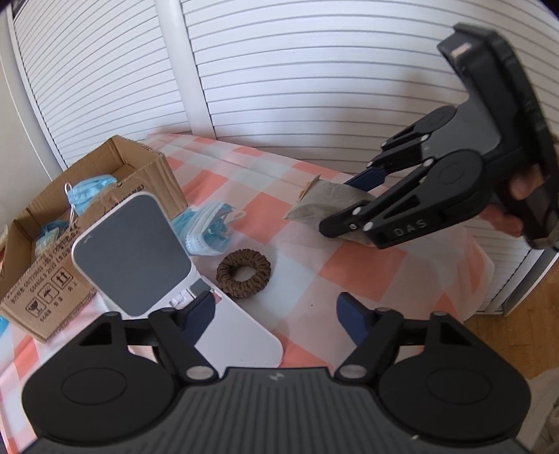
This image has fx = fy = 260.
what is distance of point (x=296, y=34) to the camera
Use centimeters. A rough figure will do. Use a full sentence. Point (x=296, y=34) appears at a camera distance of 29 centimeters.
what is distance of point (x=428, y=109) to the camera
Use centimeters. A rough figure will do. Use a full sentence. Point (x=428, y=109) appears at a camera distance of 32 centimeters.
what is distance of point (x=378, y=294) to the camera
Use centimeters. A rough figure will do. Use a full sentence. Point (x=378, y=294) appears at a camera distance of 18 centimeters.
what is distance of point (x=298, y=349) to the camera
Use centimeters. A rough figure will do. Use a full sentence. Point (x=298, y=349) appears at a camera distance of 17 centimeters.
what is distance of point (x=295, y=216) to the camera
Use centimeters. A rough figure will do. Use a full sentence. Point (x=295, y=216) appears at a camera distance of 23 centimeters.
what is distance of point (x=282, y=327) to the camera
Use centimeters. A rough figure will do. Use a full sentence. Point (x=282, y=327) appears at a camera distance of 18 centimeters.
